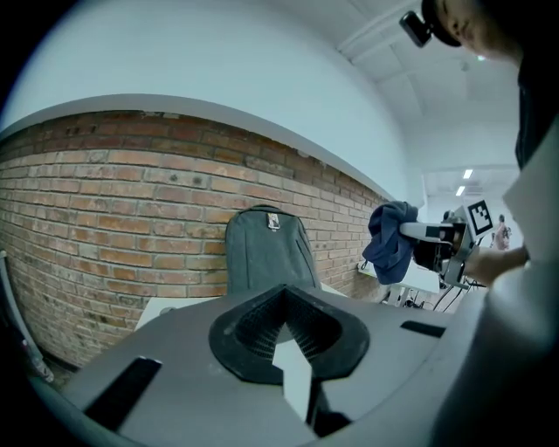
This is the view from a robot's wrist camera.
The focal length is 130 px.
Nearer to camera: the point at (285, 184), or the point at (300, 132)? Tell me briefly. The point at (300, 132) is closest.
Nearer to camera: the point at (388, 141), or the point at (366, 174)? Tell me briefly. The point at (366, 174) is closest.
Nearer to camera: the point at (301, 312), or the point at (379, 199)? Tell me briefly. The point at (301, 312) is closest.
distance the point at (366, 174) and the point at (379, 199)
(Unit: millimetres) Tell me briefly. Best guess: 629 millimetres.
how far away is the point at (279, 195) from the camera in this shot
(Unit: millimetres) Tell me briefly. About 581 millimetres.
